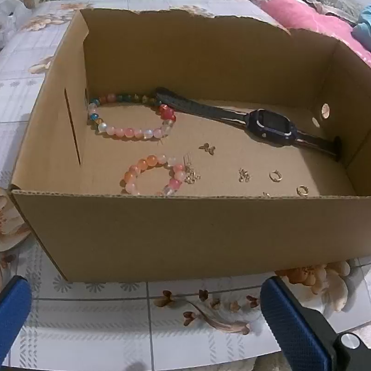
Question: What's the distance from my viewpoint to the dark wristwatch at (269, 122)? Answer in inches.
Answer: I'd say 11.9 in.

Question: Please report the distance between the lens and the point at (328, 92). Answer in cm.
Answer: It's 31.9 cm away.

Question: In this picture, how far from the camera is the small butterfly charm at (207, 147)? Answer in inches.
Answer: The depth is 11.1 in.

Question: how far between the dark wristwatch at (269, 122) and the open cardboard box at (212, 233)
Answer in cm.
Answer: Straight line: 20.7 cm.

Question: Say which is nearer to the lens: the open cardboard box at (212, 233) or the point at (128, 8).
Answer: The open cardboard box at (212, 233) is in front.

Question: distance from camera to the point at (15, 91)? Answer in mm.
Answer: The point at (15, 91) sits about 309 mm away.

